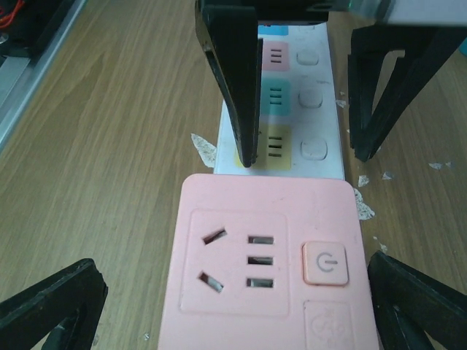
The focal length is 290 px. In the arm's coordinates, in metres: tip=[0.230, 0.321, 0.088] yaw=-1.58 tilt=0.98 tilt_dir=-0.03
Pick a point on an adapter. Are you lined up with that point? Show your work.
Adapter: pixel (268, 269)
Going straight down, the gripper lands at: (236, 274)
Gap right in the image ≈ 0.009 m
Gap up in the image ≈ -0.001 m
Image right, in the arm's axes = (cos(yaw), sin(yaw)) = (cos(-1.58), sin(-1.58)) = (-0.009, -1.000)
Image up, in the arm's axes = (-sin(yaw), cos(yaw)) = (1.000, -0.009)
Move = gap right · image right + gap up · image up = 0.009 · (-0.009, -1.000) + (-0.001) · (1.000, -0.009) = (-0.001, -0.009) m
Target = tip + move = (0.230, 0.321) + (-0.001, -0.009) = (0.229, 0.312) m
Length of the move = √((-0.001)² + (-0.009)²) = 0.009 m
Lined up (within 0.02 m)? 0.009 < 0.02, so yes
